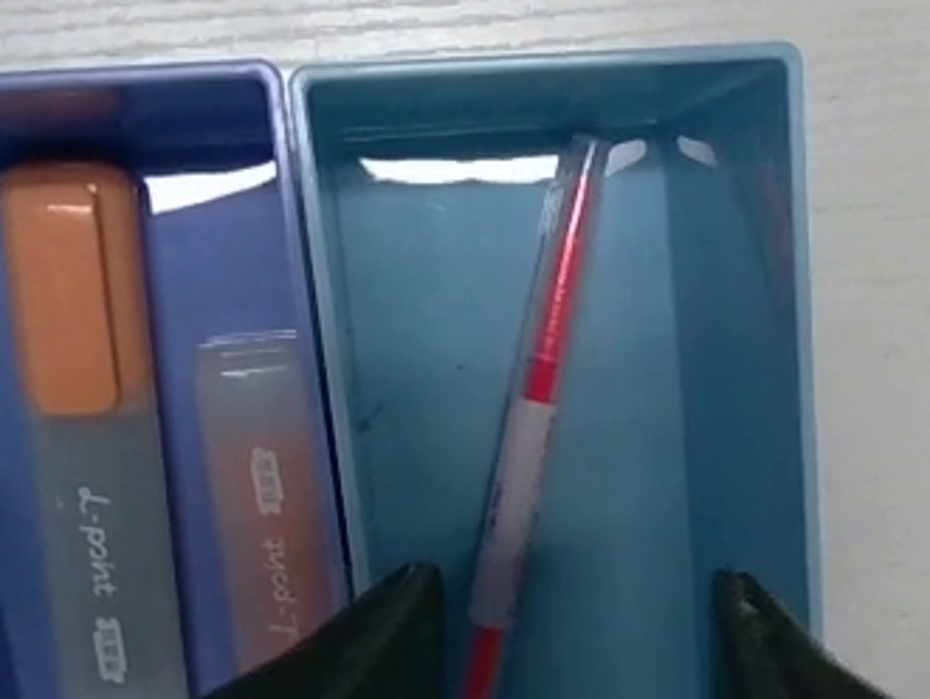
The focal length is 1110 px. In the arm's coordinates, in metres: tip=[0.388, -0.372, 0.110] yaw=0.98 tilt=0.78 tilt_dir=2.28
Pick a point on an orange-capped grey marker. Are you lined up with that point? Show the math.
Orange-capped grey marker: pixel (77, 387)
Spot straight below the gripper: (482, 491)
Offset right in the picture: about -0.074 m
Offset up in the picture: about 0.025 m
Picture right, in the arm's axes = (cos(yaw), sin(yaw)) = (cos(0.98), sin(0.98)) = (0.557, 0.830)
Picture up, in the arm's axes = (-sin(yaw), cos(yaw)) = (-0.830, 0.557)
Move = offset right * picture right + offset up * picture up = -0.074 * (0.557, 0.830) + 0.025 * (-0.830, 0.557) = (-0.062, -0.047) m
Goal = tip + move = (0.388, -0.372) + (-0.062, -0.047) = (0.326, -0.419) m
Distance to move = sqrt((-0.062)^2 + (-0.047)^2) = 0.078 m
Lined up (within 0.02 m)? 0.078 >= 0.02, so no
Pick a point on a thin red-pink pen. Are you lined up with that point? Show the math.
Thin red-pink pen: pixel (522, 446)
Spot straight below the gripper: (482, 491)
Offset right in the picture: about 0.009 m
Offset up in the picture: about 0.011 m
Picture right, in the arm's axes = (cos(yaw), sin(yaw)) = (cos(0.98), sin(0.98)) = (0.557, 0.830)
Picture up, in the arm's axes = (-sin(yaw), cos(yaw)) = (-0.830, 0.557)
Move = offset right * picture right + offset up * picture up = 0.009 * (0.557, 0.830) + 0.011 * (-0.830, 0.557) = (-0.004, 0.014) m
Goal = tip + move = (0.388, -0.372) + (-0.004, 0.014) = (0.384, -0.358) m
Distance to move = sqrt((-0.004)^2 + 0.014^2) = 0.015 m
Lined up (within 0.02 m)? 0.015 < 0.02, so yes
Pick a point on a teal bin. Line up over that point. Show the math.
Teal bin: pixel (782, 348)
Spot straight below the gripper: (482, 491)
Offset right in the picture: about 0.041 m
Offset up in the picture: about 0.032 m
Picture right, in the arm's axes = (cos(yaw), sin(yaw)) = (cos(0.98), sin(0.98)) = (0.557, 0.830)
Picture up, in the arm's axes = (-sin(yaw), cos(yaw)) = (-0.830, 0.557)
Move = offset right * picture right + offset up * picture up = 0.041 * (0.557, 0.830) + 0.032 * (-0.830, 0.557) = (-0.004, 0.052) m
Goal = tip + move = (0.388, -0.372) + (-0.004, 0.052) = (0.384, -0.320) m
Distance to move = sqrt((-0.004)^2 + 0.052^2) = 0.052 m
Lined up before the move (within 0.02 m)? 0.052 >= 0.02, so no
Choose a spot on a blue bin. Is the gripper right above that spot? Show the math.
Blue bin: pixel (15, 85)
Spot straight below the gripper: (482, 491)
Offset right in the picture: about -0.070 m
Offset up in the picture: about 0.068 m
Picture right, in the arm's axes = (cos(yaw), sin(yaw)) = (cos(0.98), sin(0.98)) = (0.557, 0.830)
Picture up, in the arm's axes = (-sin(yaw), cos(yaw)) = (-0.830, 0.557)
Move = offset right * picture right + offset up * picture up = -0.070 * (0.557, 0.830) + 0.068 * (-0.830, 0.557) = (-0.095, -0.020) m
Goal = tip + move = (0.388, -0.372) + (-0.095, -0.020) = (0.293, -0.392) m
Distance to move = sqrt((-0.095)^2 + (-0.020)^2) = 0.097 m
Lined up (within 0.02 m)? 0.097 >= 0.02, so no
